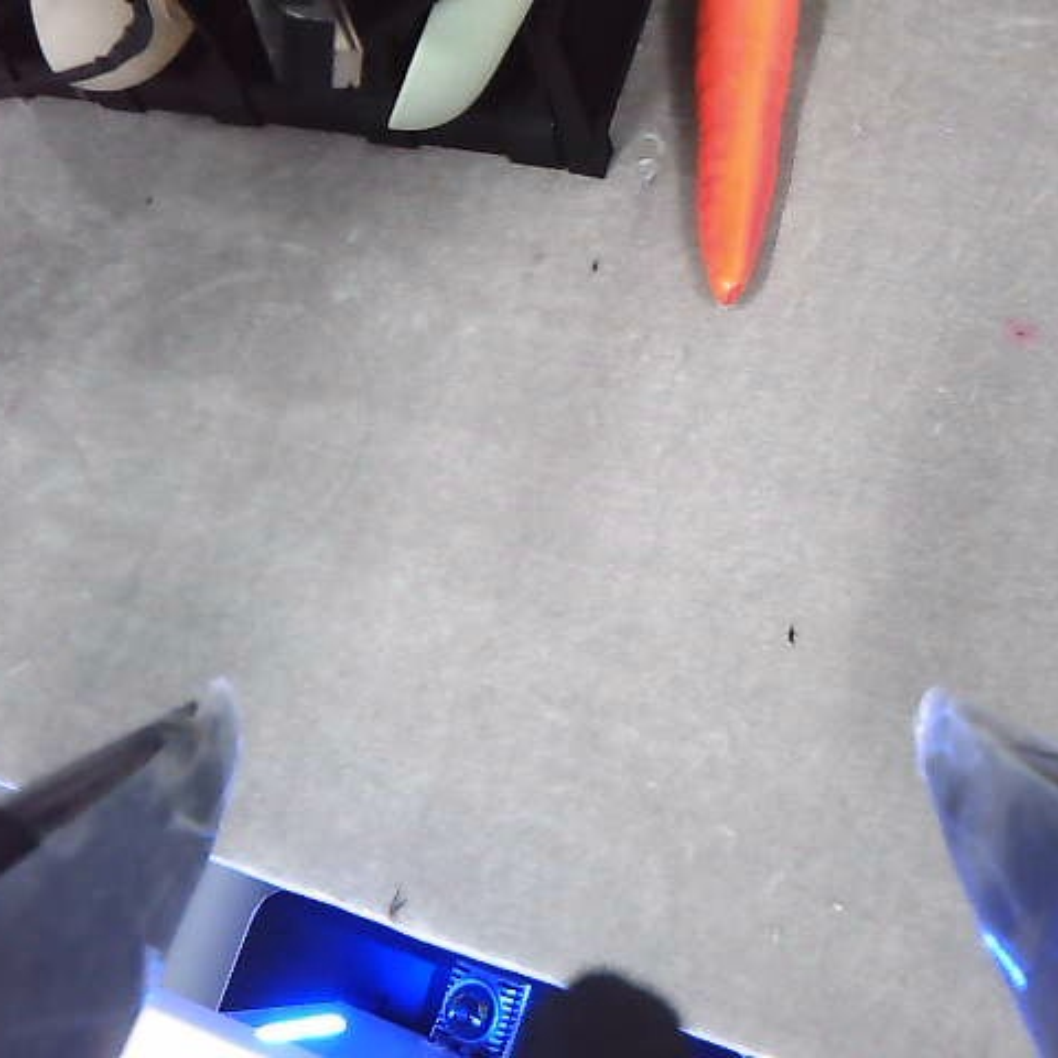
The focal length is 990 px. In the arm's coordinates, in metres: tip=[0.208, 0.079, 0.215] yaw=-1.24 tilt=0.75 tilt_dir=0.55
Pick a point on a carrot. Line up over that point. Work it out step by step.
Carrot: at (739, 135)
Where the gripper would land: (703, 826)
Offset right in the picture ≈ 0.022 m
Offset up in the picture ≈ 0.241 m
Picture right, in the arm's axes = (cos(yaw), sin(yaw)) = (cos(-1.24), sin(-1.24)) = (0.325, -0.946)
Picture up, in the arm's axes = (-sin(yaw), cos(yaw)) = (0.946, 0.325)
Move = offset right × picture right + offset up × picture up = 0.022 × (0.325, -0.946) + 0.241 × (0.946, 0.325) = (0.235, 0.058) m
Goal = tip + move = (0.208, 0.079) + (0.235, 0.058) = (0.443, 0.137) m
Distance to move = √(0.235² + 0.058²) = 0.242 m
Lined up to begin with (within 0.02 m)? 0.242 ≥ 0.02, so no
